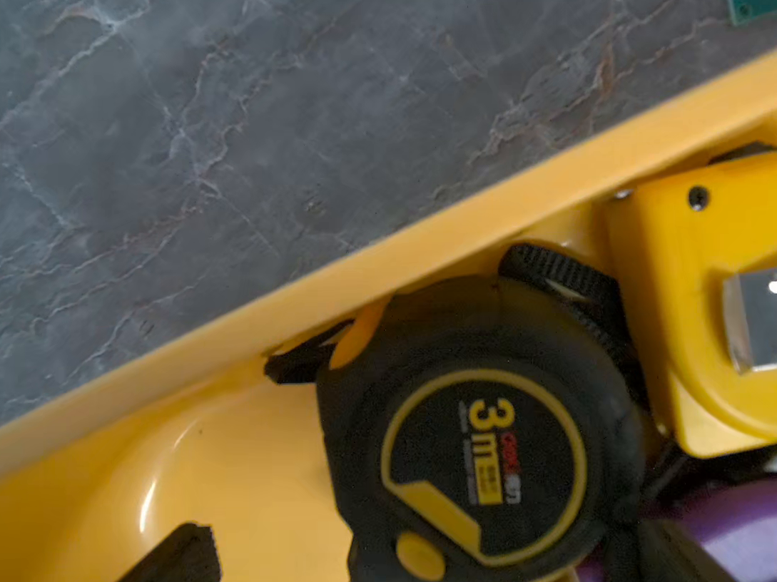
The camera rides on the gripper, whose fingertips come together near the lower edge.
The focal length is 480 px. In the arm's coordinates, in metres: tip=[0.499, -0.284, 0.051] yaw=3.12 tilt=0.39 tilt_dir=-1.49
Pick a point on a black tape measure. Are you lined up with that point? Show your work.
Black tape measure: pixel (482, 434)
Going straight down, the gripper lands at: (413, 548)
Error right in the image ≈ 0.013 m
Error up in the image ≈ 0.024 m
Image right, in the arm's axes = (cos(yaw), sin(yaw)) = (cos(3.12), sin(3.12)) = (-1.000, 0.022)
Image up, in the arm's axes = (-sin(yaw), cos(yaw)) = (-0.022, -1.000)
Move = error right * image right + error up * image up = 0.013 * (-1.000, 0.022) + 0.024 * (-0.022, -1.000) = (-0.014, -0.024) m
Target = tip + move = (0.499, -0.284) + (-0.014, -0.024) = (0.485, -0.308) m
Length of the move = sqrt((-0.014)^2 + (-0.024)^2) = 0.028 m
Lined up (within 0.02 m)? 0.028 >= 0.02, so no
